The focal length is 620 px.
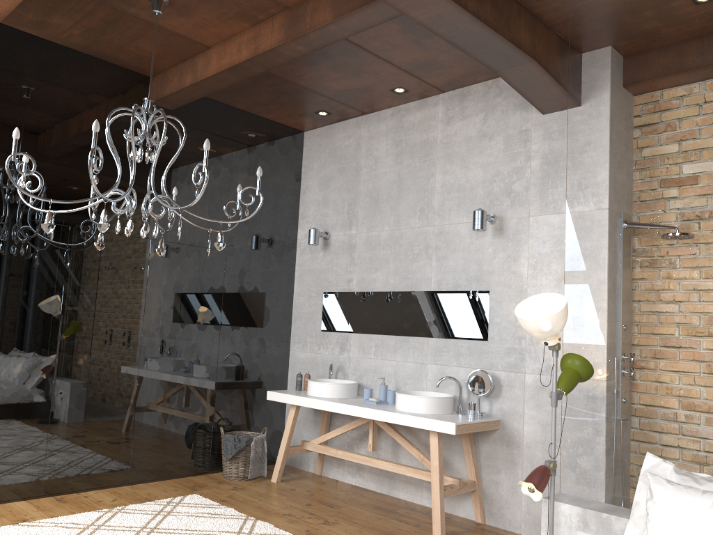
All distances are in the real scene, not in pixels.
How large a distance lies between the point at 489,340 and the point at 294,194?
8.79 feet

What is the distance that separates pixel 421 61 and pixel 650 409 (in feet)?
9.46

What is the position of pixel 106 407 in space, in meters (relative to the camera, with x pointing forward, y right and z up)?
(4.85, -1.96, -1.10)

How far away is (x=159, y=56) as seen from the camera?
15.7ft

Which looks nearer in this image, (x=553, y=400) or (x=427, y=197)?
(x=553, y=400)

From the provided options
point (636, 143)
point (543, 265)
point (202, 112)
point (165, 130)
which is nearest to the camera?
point (636, 143)

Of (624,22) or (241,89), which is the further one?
(241,89)

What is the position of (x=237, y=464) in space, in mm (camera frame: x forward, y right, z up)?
(5292, -1024, -1686)

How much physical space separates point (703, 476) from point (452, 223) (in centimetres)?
265

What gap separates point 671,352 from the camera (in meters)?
3.15

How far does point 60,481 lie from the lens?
15.0 ft

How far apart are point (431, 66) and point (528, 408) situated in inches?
103

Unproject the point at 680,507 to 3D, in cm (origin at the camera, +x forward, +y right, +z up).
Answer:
(254, 133, -99)

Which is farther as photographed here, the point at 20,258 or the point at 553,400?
the point at 20,258

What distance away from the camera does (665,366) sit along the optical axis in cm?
316

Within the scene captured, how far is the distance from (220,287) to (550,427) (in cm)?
307

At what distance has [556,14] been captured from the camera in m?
3.85

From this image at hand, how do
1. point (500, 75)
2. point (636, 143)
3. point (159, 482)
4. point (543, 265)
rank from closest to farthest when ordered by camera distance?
point (636, 143) < point (500, 75) < point (543, 265) < point (159, 482)

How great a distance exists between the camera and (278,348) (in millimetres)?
6087

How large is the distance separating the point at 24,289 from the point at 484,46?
3569mm

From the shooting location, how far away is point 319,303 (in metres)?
5.96

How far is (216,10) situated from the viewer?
4037 mm

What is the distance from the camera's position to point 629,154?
341 cm
